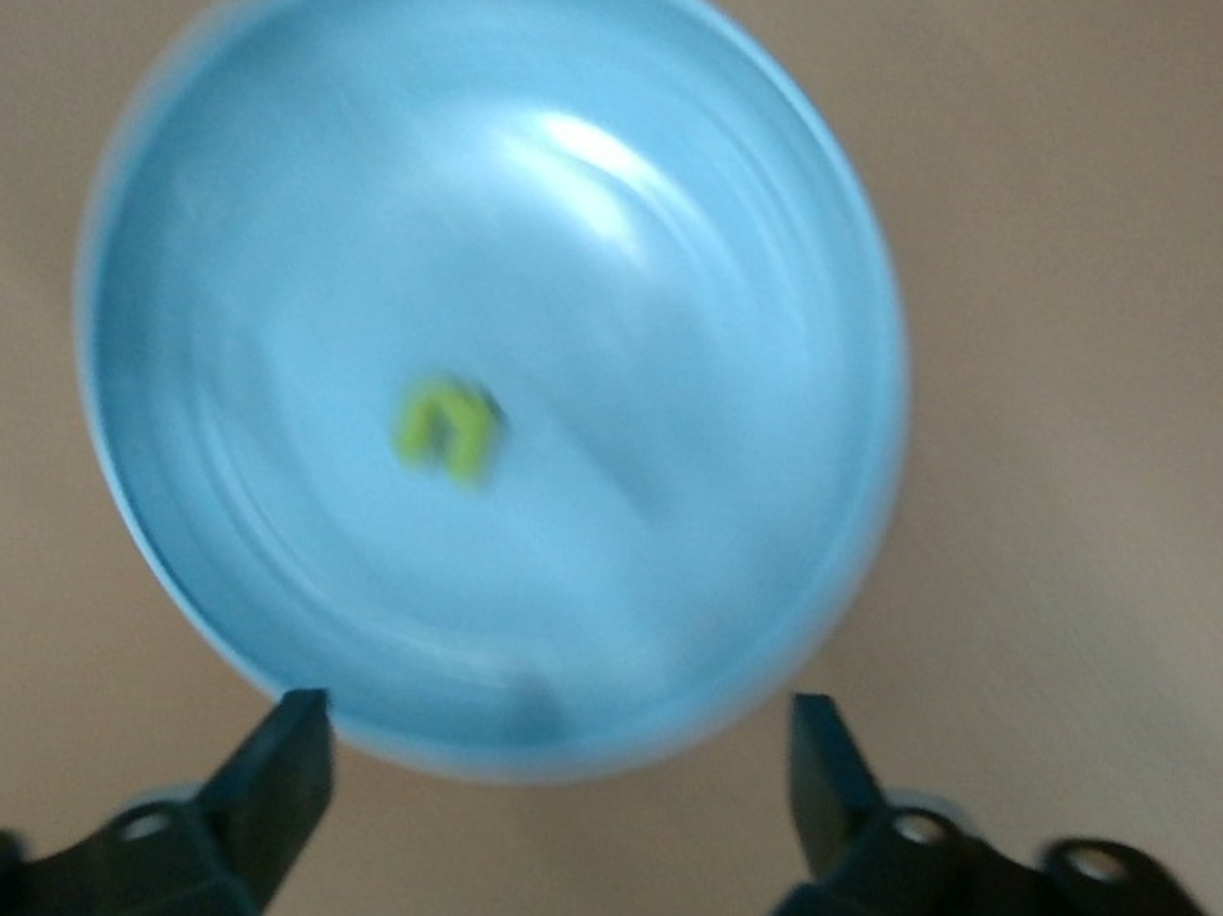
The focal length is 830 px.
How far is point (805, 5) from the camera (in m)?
0.193
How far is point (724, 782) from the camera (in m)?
0.235
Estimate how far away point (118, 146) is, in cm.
22.0
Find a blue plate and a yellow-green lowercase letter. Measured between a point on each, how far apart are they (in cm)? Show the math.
Blue plate: pixel (306, 191), depth ~ 21.0 cm
Yellow-green lowercase letter: pixel (451, 430), depth ~ 21.7 cm
Gap across the image ~ 7.1 cm
Depth gap = 21.7 - 21.0 = 0.7 cm
Total distance = sqrt(gap across the image**2 + depth gap**2) = sqrt(7.1**2 + 0.7**2) = 7.1 cm
